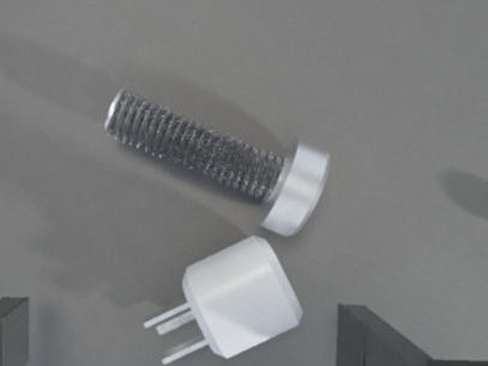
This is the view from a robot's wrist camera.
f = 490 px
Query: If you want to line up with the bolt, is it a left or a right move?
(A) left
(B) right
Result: (B) right
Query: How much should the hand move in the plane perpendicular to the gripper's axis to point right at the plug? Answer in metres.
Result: Right by 0.014 m, up by 0.012 m.
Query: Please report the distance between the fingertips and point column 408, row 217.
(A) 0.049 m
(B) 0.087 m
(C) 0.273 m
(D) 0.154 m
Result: (B) 0.087 m
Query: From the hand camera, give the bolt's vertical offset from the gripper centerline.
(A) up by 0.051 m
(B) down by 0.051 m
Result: (A) up by 0.051 m
